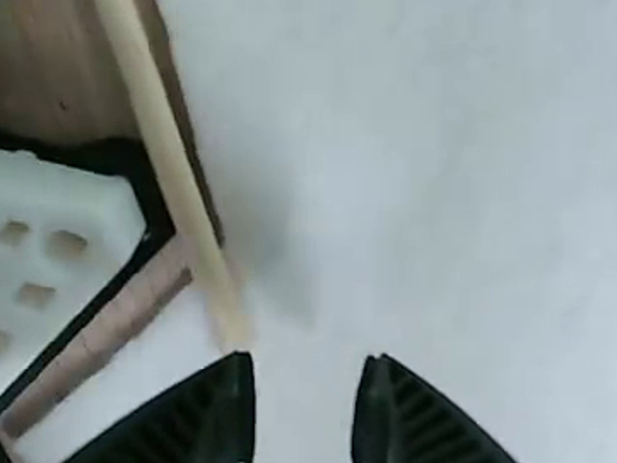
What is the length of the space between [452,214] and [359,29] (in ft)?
0.107

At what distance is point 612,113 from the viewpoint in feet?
0.387

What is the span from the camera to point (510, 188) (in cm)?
12.3

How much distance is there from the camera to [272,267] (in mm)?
129

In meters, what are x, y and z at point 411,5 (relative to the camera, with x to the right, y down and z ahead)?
(0.015, -0.032, 0.112)

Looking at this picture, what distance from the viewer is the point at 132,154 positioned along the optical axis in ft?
0.392

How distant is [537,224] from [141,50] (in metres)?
0.067

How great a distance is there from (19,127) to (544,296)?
0.089 metres

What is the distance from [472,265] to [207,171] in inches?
1.82

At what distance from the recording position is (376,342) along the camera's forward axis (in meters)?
0.134

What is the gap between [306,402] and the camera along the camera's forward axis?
140 millimetres

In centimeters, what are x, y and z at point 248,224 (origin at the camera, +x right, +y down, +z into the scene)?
(-1.0, -0.1, 12.6)

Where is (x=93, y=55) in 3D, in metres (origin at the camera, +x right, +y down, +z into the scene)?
(-0.032, -0.026, 0.115)

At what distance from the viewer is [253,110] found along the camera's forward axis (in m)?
0.118

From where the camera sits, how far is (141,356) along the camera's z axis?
13.6 centimetres

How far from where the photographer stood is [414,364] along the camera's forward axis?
0.136 m

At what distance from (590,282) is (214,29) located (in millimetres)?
73

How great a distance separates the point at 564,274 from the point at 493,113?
0.101 ft
